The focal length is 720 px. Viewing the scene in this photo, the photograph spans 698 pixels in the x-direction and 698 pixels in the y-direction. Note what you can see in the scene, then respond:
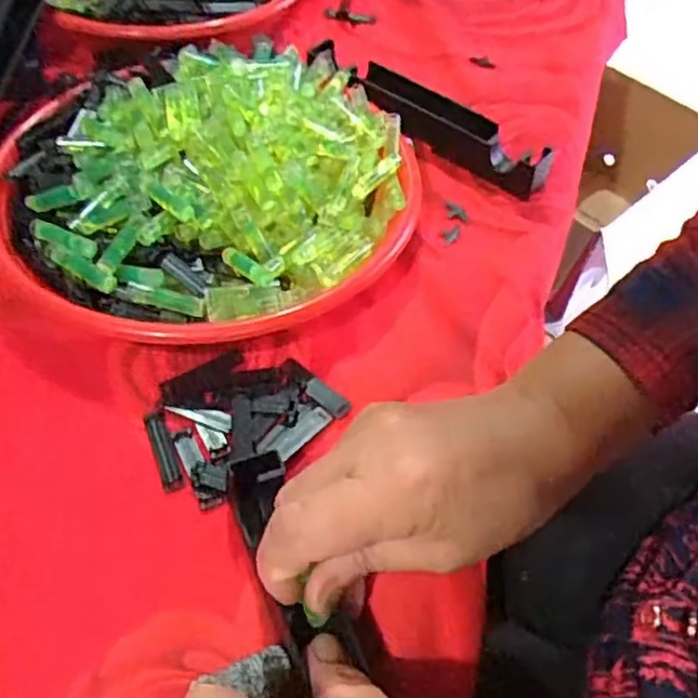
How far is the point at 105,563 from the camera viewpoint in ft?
1.091

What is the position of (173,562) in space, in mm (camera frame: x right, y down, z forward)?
(-79, 97, 327)

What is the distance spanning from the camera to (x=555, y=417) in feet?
0.939

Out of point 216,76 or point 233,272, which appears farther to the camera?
point 216,76

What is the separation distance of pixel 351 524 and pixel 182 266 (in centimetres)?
20.2

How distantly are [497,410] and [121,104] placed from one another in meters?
0.295

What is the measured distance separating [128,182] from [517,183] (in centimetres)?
24.6

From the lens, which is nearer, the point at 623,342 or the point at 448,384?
the point at 623,342

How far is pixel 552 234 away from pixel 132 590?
1.079 ft

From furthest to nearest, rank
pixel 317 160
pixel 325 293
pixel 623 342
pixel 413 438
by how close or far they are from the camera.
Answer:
pixel 317 160 → pixel 325 293 → pixel 623 342 → pixel 413 438

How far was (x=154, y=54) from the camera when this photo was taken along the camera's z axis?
0.544 metres

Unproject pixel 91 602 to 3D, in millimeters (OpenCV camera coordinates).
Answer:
(-114, 112, 320)

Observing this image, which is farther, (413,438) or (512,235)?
(512,235)

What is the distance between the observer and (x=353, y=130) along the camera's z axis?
1.494ft

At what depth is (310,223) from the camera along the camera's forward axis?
16.36 inches

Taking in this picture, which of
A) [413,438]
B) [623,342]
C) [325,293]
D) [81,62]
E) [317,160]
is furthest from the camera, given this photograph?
[81,62]

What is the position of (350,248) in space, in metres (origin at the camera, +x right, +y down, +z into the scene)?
(0.001, -0.058, 0.415)

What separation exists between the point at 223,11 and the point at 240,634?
461mm

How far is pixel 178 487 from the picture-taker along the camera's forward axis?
0.350 m

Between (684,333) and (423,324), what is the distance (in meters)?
0.154

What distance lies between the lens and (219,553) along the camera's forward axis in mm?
327

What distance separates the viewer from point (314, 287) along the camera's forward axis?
392 mm

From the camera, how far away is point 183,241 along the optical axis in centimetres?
40.4
